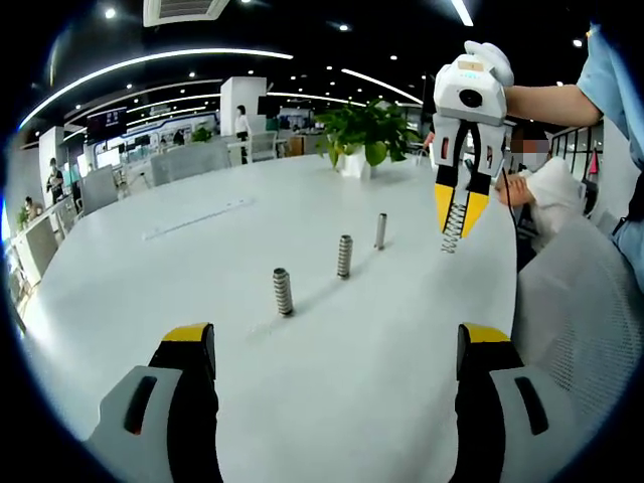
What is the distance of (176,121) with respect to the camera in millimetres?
4393

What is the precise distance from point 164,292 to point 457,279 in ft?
1.38

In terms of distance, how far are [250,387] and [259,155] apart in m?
3.42

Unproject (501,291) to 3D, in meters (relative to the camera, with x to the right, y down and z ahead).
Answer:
(0.254, 0.083, 0.233)

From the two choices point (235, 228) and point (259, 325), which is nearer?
point (259, 325)

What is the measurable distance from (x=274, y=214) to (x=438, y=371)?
0.41 metres

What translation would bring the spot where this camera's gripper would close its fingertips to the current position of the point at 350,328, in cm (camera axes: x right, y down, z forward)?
(1.7, 3.7, 8.8)

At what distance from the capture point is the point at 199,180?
784 millimetres

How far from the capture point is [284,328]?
200mm

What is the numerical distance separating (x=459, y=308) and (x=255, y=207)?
0.46 m

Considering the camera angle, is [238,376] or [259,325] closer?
[238,376]

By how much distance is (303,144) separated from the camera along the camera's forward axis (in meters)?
4.65

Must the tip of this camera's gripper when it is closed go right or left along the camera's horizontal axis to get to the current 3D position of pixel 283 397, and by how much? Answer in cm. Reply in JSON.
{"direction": "left", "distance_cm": 4.2}

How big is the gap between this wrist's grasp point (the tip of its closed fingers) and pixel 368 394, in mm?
81

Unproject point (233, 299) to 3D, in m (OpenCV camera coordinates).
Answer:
(-0.117, 0.077, 0.230)

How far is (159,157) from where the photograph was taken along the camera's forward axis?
0.74m

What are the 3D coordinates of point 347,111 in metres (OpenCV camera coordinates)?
(0.061, -0.442, 0.662)

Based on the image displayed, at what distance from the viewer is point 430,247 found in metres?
0.34

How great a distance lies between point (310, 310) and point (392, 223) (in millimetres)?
271

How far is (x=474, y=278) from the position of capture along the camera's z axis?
26.5cm

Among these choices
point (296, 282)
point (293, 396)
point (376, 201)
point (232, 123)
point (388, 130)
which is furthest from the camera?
point (232, 123)

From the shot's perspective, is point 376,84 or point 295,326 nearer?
point 295,326

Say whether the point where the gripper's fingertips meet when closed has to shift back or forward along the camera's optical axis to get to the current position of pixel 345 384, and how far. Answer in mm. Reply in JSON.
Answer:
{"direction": "forward", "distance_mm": 32}

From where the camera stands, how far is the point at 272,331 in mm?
195

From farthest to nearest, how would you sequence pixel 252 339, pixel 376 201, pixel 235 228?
pixel 376 201
pixel 235 228
pixel 252 339

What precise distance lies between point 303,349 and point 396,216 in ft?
1.18

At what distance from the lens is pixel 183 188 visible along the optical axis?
685mm
